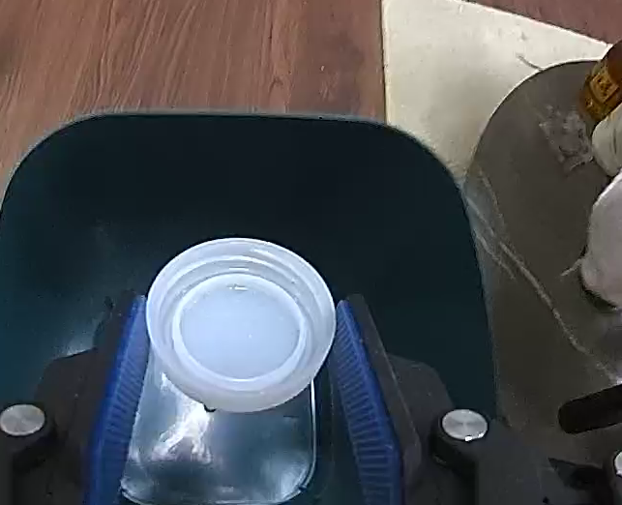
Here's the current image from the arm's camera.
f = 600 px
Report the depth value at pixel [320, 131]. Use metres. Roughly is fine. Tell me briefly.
Measured from the camera, pixel [320, 131] is 0.29 metres away.
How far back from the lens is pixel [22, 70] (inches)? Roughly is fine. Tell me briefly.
The camera is separated from pixel [22, 70] by 23 inches.
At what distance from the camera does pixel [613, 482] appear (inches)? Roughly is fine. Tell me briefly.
From the viewpoint of this photo, pixel [613, 482] is 3 inches away.
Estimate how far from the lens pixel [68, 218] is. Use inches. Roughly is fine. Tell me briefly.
Along the camera's viewing axis, pixel [68, 218] is 12 inches out.
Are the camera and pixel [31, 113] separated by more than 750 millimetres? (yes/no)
no
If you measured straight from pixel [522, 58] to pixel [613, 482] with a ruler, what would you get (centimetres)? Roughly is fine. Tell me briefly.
The direct distance between pixel [522, 58] and pixel [613, 482] works out to 75 centimetres.
